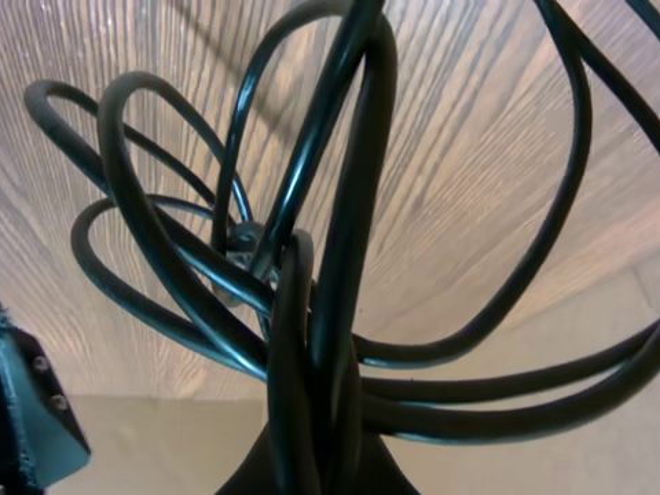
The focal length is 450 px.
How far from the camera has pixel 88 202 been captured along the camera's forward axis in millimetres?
326

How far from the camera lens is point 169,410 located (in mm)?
909

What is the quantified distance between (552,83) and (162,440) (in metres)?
0.913

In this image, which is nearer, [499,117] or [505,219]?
[499,117]

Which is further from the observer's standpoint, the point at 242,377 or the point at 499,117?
the point at 242,377

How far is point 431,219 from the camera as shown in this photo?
1.175 feet

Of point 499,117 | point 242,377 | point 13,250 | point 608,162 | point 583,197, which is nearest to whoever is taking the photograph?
point 499,117

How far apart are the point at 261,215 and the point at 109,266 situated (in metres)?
0.172

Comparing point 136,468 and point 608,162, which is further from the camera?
point 136,468

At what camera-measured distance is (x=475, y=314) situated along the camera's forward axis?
54.5cm

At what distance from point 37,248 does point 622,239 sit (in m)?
0.511

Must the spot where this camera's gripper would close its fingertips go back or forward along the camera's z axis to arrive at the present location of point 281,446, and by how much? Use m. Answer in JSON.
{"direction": "back", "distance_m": 0.036}

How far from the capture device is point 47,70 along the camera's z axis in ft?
0.742

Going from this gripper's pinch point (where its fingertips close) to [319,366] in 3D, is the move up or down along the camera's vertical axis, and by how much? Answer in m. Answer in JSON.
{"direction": "up", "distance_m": 0.017}

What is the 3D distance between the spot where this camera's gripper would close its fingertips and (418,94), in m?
0.200

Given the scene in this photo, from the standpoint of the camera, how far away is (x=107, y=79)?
0.232 meters

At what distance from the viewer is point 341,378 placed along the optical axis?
0.205 feet

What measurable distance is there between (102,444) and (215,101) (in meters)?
0.840

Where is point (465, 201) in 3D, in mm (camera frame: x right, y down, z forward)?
(102, -35, 338)

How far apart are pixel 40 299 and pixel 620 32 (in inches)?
21.40

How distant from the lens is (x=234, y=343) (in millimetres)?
69

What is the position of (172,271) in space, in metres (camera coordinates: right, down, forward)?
(-0.025, 0.004, 0.071)

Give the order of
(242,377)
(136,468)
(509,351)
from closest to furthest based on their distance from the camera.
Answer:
(509,351) < (242,377) < (136,468)

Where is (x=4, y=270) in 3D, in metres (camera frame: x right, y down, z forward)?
(-0.304, 0.021, 0.412)

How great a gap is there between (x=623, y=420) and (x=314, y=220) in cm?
36.0

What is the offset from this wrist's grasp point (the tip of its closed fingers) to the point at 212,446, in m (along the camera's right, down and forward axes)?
(-0.237, 0.369, 0.806)

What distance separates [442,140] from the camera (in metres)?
0.280
